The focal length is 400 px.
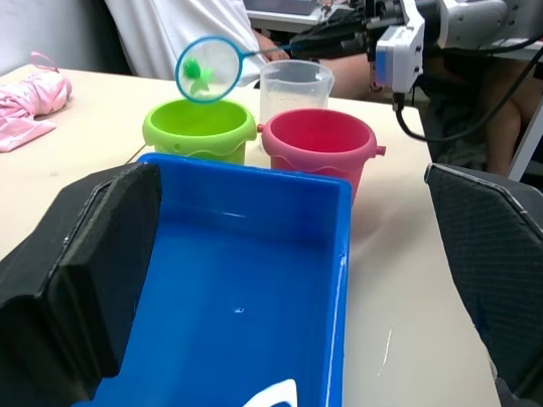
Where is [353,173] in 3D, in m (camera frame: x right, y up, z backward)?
(0.073, 0.027, -0.361)

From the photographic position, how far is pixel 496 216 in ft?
0.24

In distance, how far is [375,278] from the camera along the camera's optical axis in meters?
0.35

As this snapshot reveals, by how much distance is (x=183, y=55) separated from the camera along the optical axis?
0.40m

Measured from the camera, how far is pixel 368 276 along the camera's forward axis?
1.152 ft

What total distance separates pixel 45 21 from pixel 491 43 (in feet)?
2.75

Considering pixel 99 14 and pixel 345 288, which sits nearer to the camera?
pixel 345 288

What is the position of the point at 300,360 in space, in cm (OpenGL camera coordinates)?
(1.9, -10.6, -27.1)

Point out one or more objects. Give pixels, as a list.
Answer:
- clear cup (296, 85)

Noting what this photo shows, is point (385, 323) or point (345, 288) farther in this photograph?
point (385, 323)

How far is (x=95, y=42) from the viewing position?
0.95 meters

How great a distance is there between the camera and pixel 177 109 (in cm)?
43.0

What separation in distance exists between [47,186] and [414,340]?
41.9 centimetres

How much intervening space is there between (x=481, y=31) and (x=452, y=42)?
0.083 feet

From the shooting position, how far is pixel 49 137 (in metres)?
0.56

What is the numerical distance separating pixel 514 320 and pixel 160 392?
23.2 cm

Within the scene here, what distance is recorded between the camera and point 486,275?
0.07 metres

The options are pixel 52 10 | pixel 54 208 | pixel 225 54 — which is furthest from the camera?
pixel 52 10
